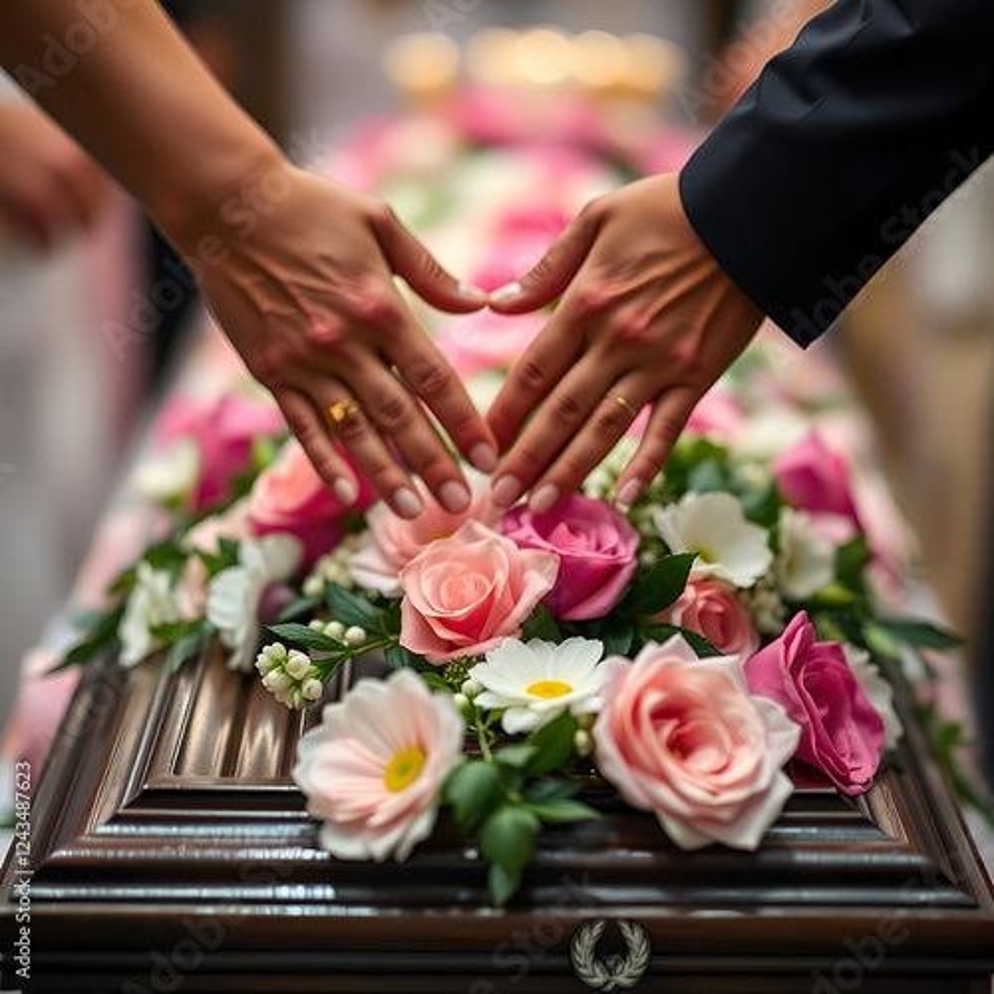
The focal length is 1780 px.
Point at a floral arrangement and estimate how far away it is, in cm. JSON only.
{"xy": [519, 589], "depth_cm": 83.9}
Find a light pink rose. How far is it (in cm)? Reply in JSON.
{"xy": [694, 744], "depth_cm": 78.5}
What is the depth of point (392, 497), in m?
0.91
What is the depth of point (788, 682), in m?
0.82
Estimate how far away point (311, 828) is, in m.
0.79
